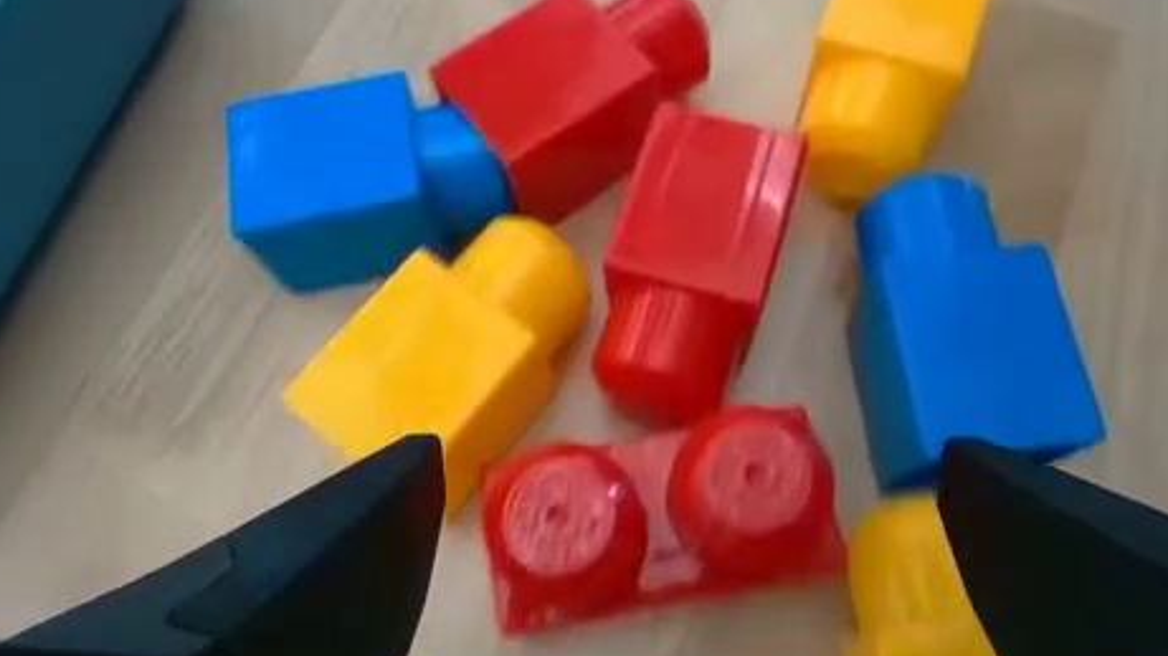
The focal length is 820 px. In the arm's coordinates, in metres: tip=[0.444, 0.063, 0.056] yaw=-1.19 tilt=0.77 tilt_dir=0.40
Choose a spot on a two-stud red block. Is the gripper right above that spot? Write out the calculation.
Two-stud red block: pixel (660, 510)
Where the gripper would land: (680, 523)
Error right in the image ≈ -0.003 m
Error up in the image ≈ 0.003 m
Image right, in the arm's axes = (cos(yaw), sin(yaw)) = (cos(-1.19), sin(-1.19)) = (0.372, -0.928)
Image up, in the arm's axes = (-sin(yaw), cos(yaw)) = (0.928, 0.372)
Move = error right × image right + error up × image up = -0.003 × (0.372, -0.928) + 0.003 × (0.928, 0.372) = (0.002, 0.004) m
Goal = tip + move = (0.444, 0.063) + (0.002, 0.004) = (0.446, 0.067) m
Distance to move = √(0.002² + 0.004²) = 0.004 m
Lined up (within 0.02 m)? 0.004 < 0.02, so yes
